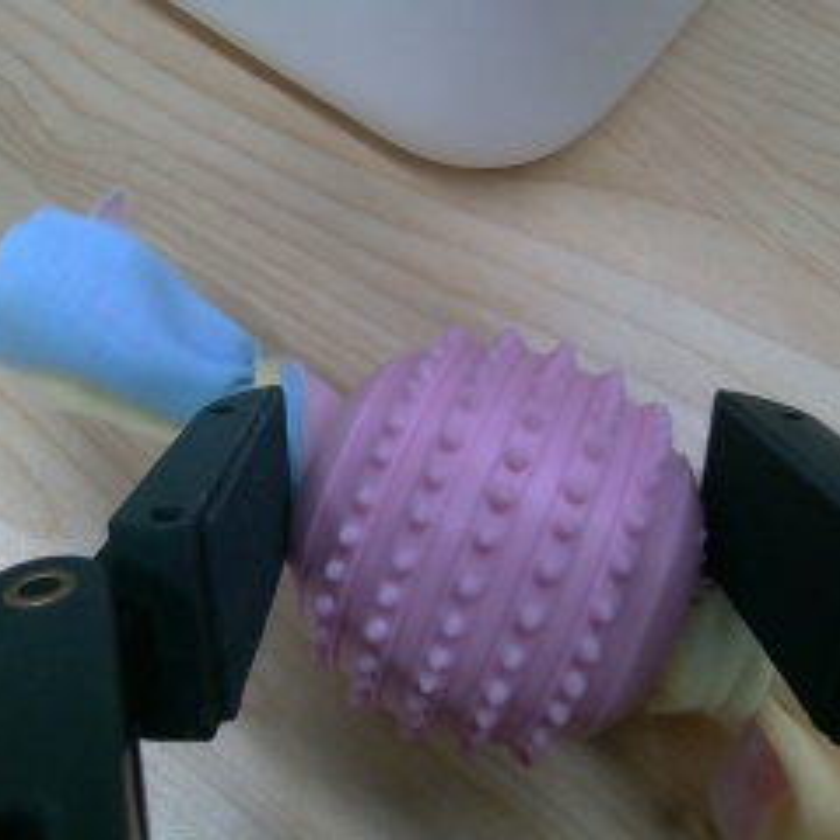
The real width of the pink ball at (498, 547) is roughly 0.047m.
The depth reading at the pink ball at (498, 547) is 0.084m.
